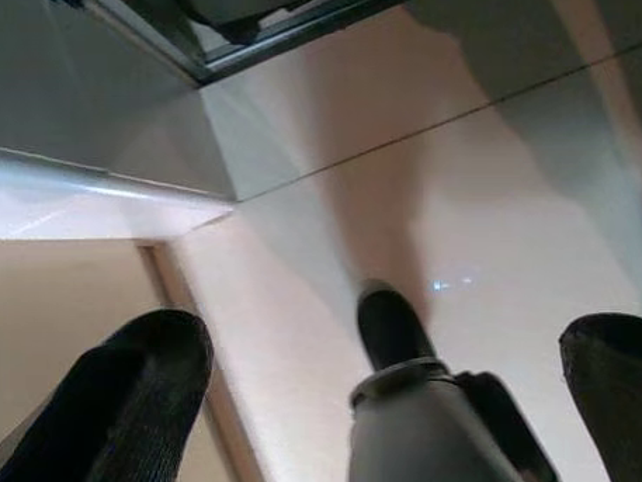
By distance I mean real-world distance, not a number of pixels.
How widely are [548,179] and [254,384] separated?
39.7cm

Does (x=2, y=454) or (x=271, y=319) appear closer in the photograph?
(x=2, y=454)

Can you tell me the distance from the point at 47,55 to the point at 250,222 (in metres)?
0.336

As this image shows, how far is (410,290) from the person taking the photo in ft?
2.051

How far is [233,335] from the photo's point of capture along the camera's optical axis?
2.160 feet

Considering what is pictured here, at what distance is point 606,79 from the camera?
1.906 feet

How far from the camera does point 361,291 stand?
63.3cm

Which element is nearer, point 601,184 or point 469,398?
point 469,398

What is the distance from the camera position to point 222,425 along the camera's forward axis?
665 millimetres

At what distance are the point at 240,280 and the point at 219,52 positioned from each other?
252mm

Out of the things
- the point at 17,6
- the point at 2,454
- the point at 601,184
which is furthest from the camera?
the point at 601,184

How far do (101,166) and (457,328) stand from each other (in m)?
0.415

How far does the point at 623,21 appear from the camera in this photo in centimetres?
57.6

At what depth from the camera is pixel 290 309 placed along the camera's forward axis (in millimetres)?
647

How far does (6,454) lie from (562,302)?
617mm

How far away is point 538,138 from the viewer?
0.595 m

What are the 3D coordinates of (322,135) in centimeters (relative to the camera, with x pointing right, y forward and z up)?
(0.2, 62.7, 11.3)

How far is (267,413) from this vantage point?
660 millimetres

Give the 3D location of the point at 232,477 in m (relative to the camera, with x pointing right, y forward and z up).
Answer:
(-0.102, 0.647, -0.273)

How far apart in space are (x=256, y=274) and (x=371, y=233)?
0.452ft

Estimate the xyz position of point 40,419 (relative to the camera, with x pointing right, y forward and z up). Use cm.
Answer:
(-3.3, 6.7, -2.1)

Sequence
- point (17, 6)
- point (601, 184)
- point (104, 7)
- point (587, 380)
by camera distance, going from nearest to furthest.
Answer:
point (587, 380) < point (17, 6) < point (104, 7) < point (601, 184)

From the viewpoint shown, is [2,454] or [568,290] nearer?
[2,454]
